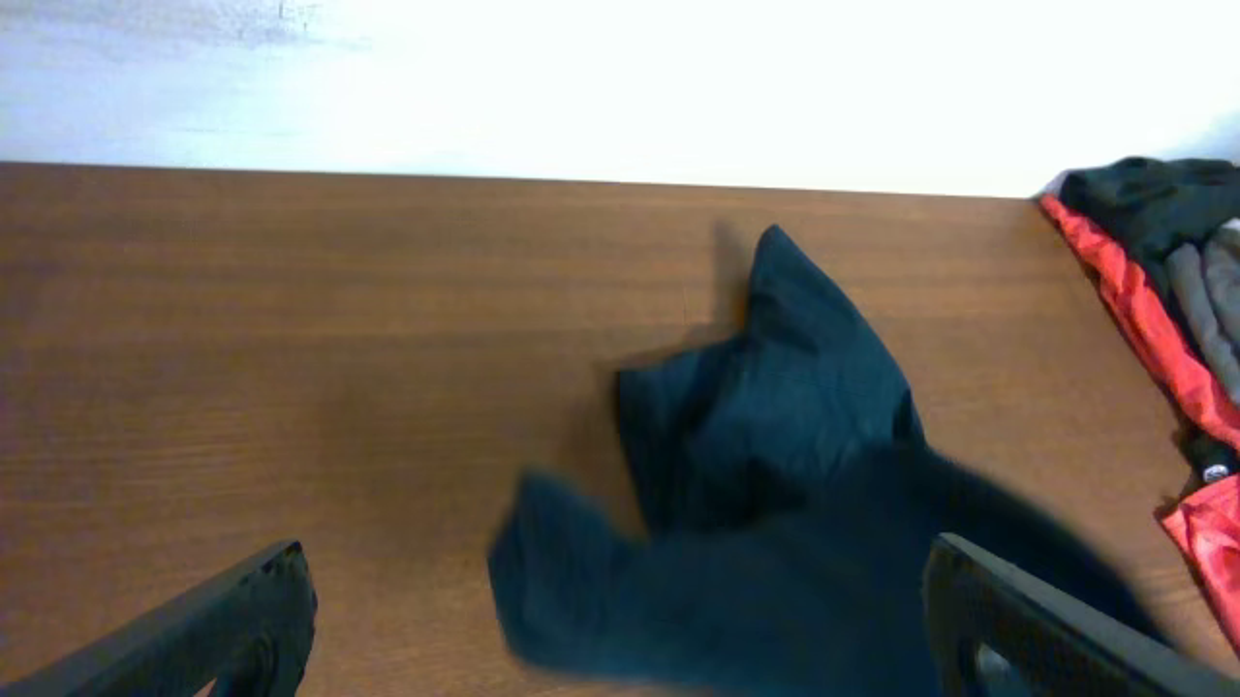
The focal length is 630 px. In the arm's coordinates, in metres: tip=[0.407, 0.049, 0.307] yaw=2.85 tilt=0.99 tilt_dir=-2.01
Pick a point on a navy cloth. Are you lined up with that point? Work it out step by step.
Navy cloth: at (799, 492)
Spot straight below the gripper: (496, 669)
Gap right in the image: about 0.194 m
Gap up in the image: about 0.113 m
Image right, in the arm's axes = (cos(yaw), sin(yaw)) = (cos(2.85), sin(2.85)) = (-0.958, 0.287)
Image up, in the arm's axes = (-sin(yaw), cos(yaw)) = (-0.287, -0.958)
Move = gap right * image right + gap up * image up = 0.194 * (-0.958, 0.287) + 0.113 * (-0.287, -0.958) = (-0.218, -0.053) m
Goal = tip + move = (0.407, 0.049) + (-0.218, -0.053) = (0.189, -0.004) m
Distance to move = sqrt((-0.218)^2 + (-0.053)^2) = 0.224 m
Lined up (within 0.02 m)? 0.224 >= 0.02, so no
